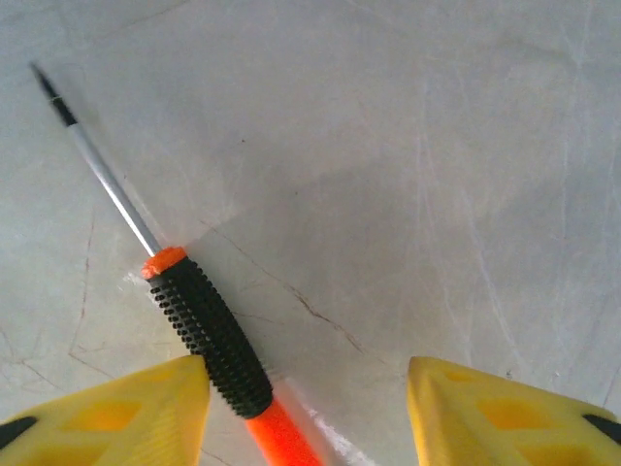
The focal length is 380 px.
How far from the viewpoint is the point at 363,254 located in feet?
0.322

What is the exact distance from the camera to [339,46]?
89 mm

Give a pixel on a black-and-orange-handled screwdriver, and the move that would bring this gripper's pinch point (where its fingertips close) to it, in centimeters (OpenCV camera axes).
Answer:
[209,335], offset (-2.5, -1.0, 0.2)

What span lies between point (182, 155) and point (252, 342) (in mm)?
51

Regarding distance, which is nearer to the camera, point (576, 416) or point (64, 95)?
point (576, 416)

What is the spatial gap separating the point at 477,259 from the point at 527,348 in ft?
0.097

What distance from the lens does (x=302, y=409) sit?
106 mm

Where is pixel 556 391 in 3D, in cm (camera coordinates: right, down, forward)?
(7.1, 4.4, 10.6)

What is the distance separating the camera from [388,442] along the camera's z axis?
108 millimetres

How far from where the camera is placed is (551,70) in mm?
91

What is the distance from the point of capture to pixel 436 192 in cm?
9.6

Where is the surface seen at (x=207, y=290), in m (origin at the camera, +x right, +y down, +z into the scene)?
(-0.025, 0.014, 0.096)

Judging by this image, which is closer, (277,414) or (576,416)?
(576,416)

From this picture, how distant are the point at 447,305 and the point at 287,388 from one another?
49mm

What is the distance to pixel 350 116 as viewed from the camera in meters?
0.092

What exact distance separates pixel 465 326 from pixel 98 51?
0.377 ft

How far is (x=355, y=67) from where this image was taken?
0.295 ft
